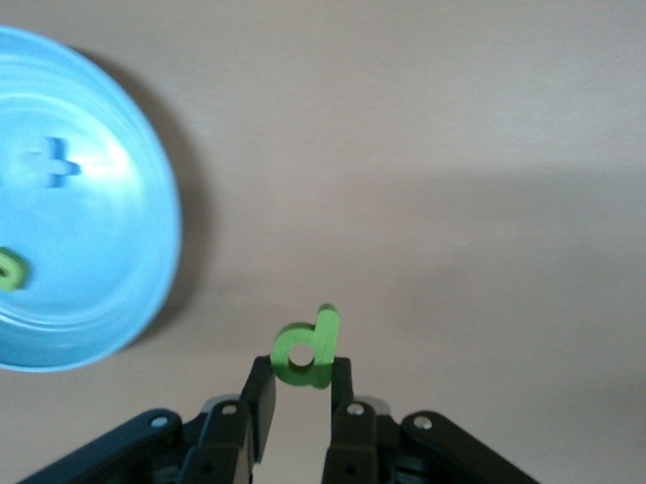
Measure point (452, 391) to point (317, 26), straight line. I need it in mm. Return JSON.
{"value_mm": 249}
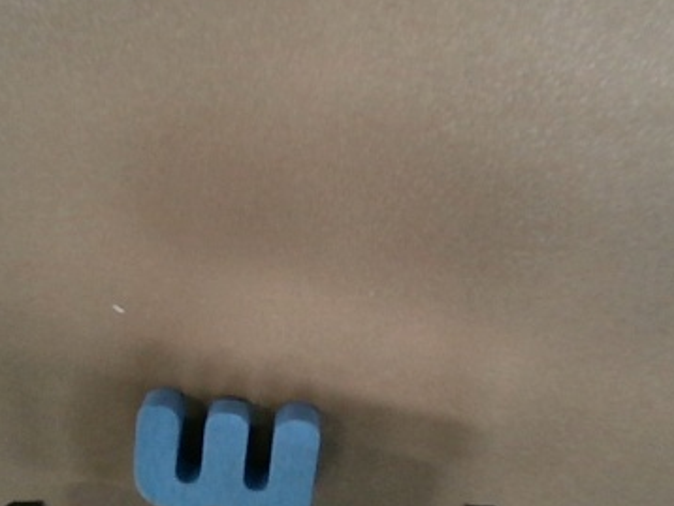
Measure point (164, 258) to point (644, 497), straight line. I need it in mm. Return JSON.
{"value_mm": 112}
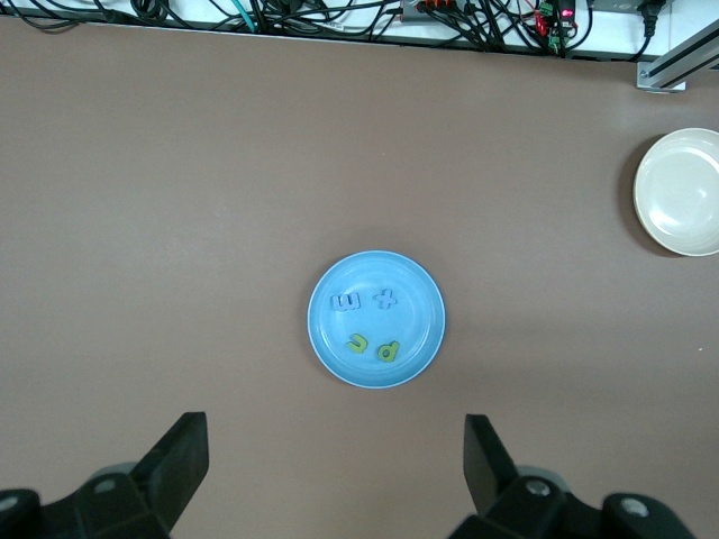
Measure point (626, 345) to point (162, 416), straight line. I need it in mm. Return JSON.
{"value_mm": 718}
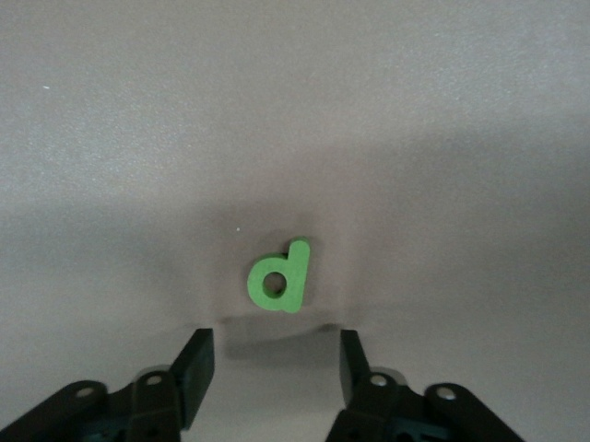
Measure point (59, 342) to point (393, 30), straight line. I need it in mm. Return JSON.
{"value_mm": 199}
